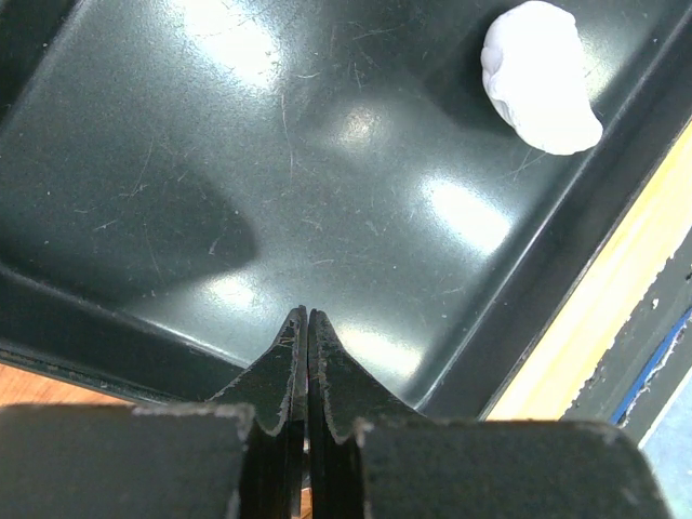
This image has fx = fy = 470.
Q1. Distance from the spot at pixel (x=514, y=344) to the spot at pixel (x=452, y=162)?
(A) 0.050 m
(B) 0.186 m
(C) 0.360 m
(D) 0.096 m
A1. (D)

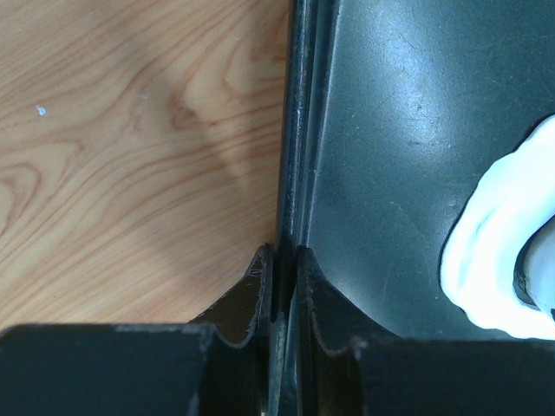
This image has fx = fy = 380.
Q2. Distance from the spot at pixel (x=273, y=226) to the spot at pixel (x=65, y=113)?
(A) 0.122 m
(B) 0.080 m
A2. (B)

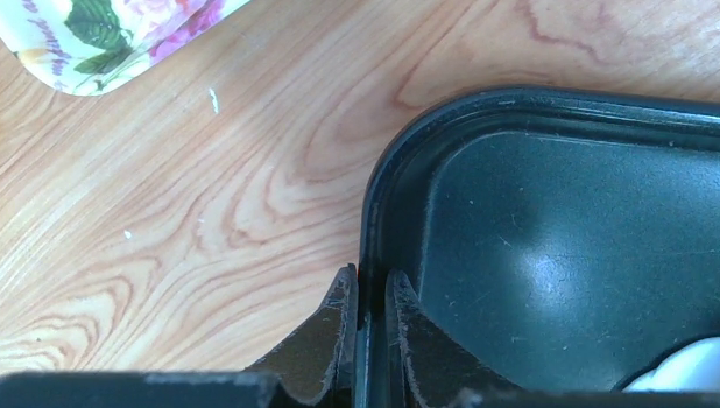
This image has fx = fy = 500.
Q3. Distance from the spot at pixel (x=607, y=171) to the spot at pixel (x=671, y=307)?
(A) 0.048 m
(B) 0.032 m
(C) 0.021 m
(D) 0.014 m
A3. (A)

